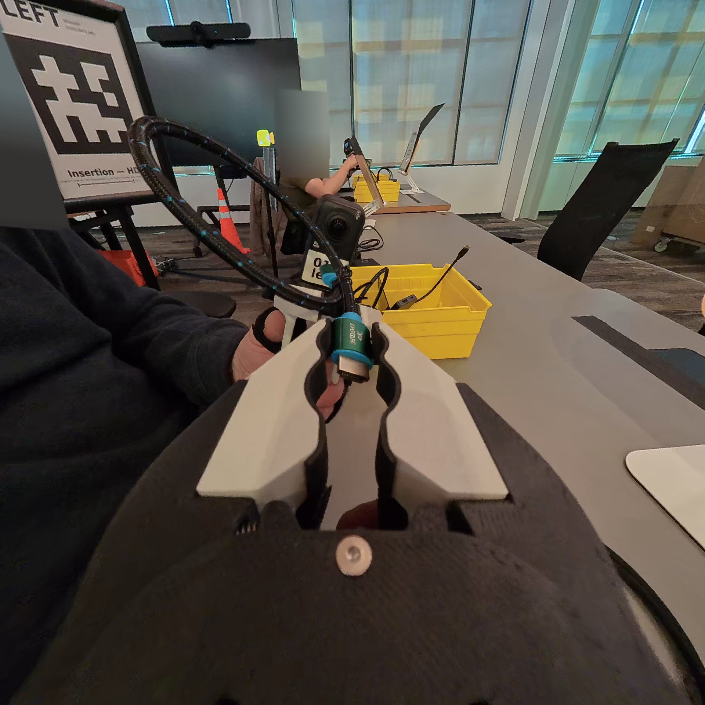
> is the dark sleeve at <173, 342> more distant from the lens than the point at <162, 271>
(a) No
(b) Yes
a
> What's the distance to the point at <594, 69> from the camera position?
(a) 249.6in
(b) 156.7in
b
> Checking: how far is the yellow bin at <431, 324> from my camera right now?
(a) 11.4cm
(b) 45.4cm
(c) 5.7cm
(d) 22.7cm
b
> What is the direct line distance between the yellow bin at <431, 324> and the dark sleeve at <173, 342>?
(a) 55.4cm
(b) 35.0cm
b
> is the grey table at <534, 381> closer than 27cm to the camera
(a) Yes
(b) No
b
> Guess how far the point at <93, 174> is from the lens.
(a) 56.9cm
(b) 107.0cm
a
